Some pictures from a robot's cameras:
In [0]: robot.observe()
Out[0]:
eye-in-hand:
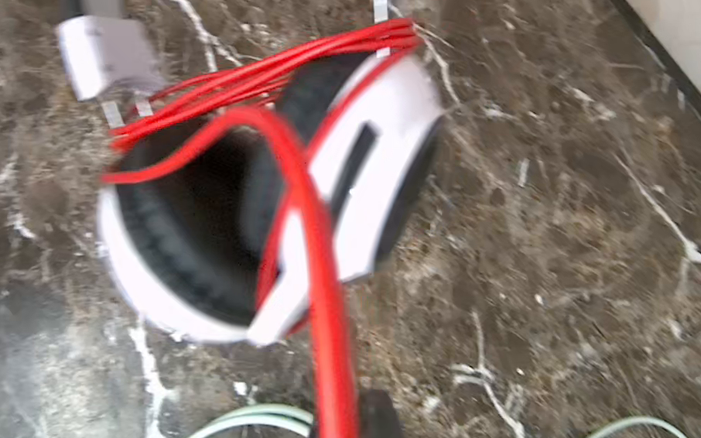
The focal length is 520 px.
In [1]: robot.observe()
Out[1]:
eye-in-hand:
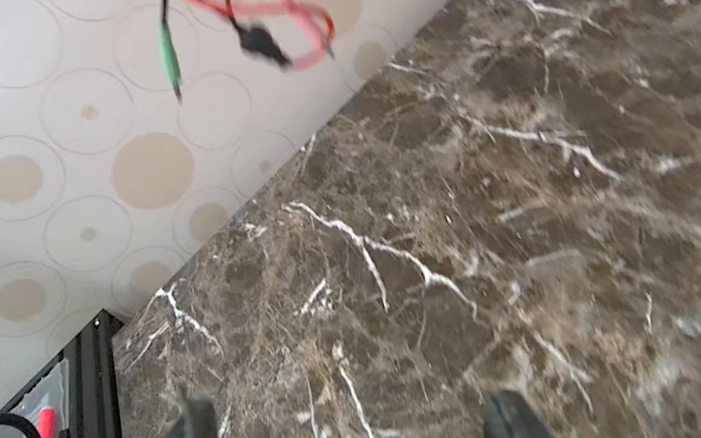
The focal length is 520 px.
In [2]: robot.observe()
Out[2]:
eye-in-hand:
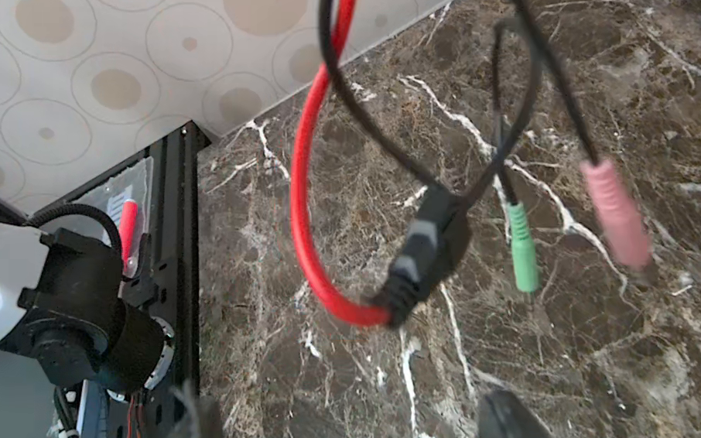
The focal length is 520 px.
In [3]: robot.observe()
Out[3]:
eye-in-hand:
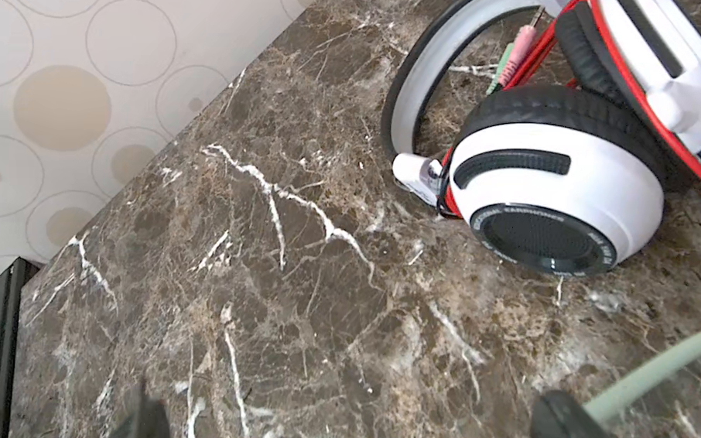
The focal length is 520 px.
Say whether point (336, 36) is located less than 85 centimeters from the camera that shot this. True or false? True.
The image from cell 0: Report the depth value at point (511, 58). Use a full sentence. From the lens, point (511, 58) is about 50 centimeters away.
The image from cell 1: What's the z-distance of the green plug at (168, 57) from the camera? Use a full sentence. In camera coordinates, the green plug at (168, 57) has a depth of 65 centimeters.
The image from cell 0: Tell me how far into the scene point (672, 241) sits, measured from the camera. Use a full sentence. From where the picture was taken, point (672, 241) is about 47 centimeters away.
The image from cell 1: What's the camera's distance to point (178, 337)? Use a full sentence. The image puts point (178, 337) at a depth of 64 centimeters.
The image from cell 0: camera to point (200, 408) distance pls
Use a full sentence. In camera coordinates, point (200, 408) has a depth of 43 centimeters.
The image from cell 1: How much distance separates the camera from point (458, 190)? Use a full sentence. The image puts point (458, 190) at a depth of 52 centimeters.
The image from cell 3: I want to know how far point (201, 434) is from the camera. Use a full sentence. Measured from the camera, point (201, 434) is 38 centimeters away.
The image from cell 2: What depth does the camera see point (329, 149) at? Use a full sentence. From where the picture was taken, point (329, 149) is about 56 centimeters away.
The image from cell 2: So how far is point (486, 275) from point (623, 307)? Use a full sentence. The distance of point (486, 275) from point (623, 307) is about 9 centimeters.
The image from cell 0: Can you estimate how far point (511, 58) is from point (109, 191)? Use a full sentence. Going straight from point (109, 191) to point (511, 58) covers 41 centimeters.
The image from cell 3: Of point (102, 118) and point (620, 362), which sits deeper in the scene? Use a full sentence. Between point (102, 118) and point (620, 362), the greater distance from the camera belongs to point (102, 118).
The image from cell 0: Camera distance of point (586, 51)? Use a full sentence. The distance from the camera to point (586, 51) is 51 centimeters.
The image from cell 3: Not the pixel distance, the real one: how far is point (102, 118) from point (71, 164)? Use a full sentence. Point (71, 164) lies at a distance from point (102, 118) of about 7 centimeters.
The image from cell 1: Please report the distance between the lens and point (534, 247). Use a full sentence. The scene depth at point (534, 247) is 44 centimeters.
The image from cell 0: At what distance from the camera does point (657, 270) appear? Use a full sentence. The camera is separated from point (657, 270) by 47 centimeters.
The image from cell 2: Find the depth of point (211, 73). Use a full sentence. From the lens, point (211, 73) is about 67 centimeters away.
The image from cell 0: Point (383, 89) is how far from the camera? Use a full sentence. Point (383, 89) is at a depth of 18 centimeters.
